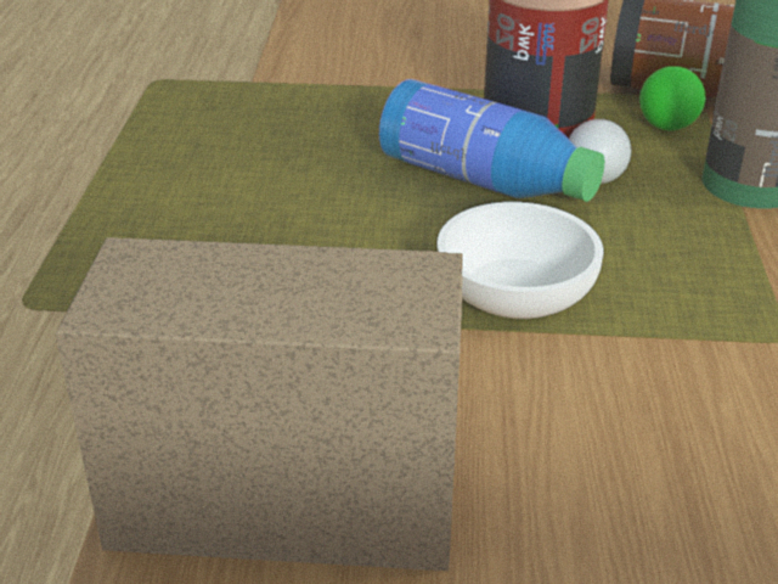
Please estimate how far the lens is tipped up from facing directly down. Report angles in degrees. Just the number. 55
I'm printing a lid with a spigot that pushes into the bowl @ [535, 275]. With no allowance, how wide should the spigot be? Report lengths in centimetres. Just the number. 8
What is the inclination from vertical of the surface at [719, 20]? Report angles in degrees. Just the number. 63
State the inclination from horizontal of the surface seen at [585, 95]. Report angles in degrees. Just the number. 90
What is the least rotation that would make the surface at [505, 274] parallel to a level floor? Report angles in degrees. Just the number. 0
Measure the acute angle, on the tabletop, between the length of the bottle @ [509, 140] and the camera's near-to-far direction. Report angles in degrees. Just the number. 56
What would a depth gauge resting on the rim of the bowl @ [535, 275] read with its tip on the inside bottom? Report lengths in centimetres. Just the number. 3
